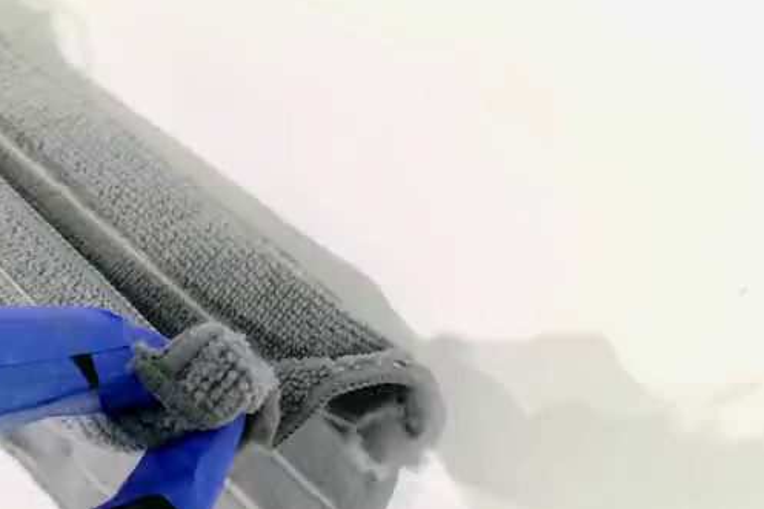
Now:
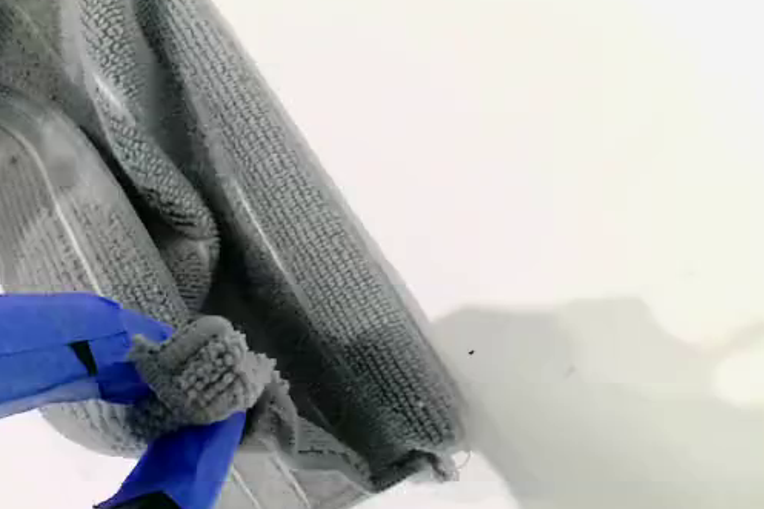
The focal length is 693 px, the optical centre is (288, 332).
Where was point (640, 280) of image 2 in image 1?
out of view
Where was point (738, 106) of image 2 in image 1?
[538, 484]
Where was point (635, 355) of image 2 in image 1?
out of view
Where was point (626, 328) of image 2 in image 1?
out of view
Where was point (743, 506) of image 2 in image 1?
out of view
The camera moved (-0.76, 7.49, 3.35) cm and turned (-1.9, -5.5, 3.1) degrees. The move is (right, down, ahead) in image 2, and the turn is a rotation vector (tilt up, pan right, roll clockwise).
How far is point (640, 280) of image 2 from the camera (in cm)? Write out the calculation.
Same point in image 1: out of view, so can't triangulate
Depth by eye ≈ 16.1 cm
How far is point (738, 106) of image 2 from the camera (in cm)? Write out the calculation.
Same point in image 1: (538, 484)
Lens distortion: small
Without the rotation = (538, 484) rotated by (1.9, 5.5, -3.1) degrees = (622, 450)
Disparity in y = 450 − 106 = 344 px
Pixels from centre = 450 − 332 = 118 px
Depth = (focal length × move down − pixels from centre × move ahead) / disparity = (693 × 7.49 − 118 × 3.35) / 344 = (5190.57 − 395.3) / 344 = 4795.27 / 344 = 13.9 cm
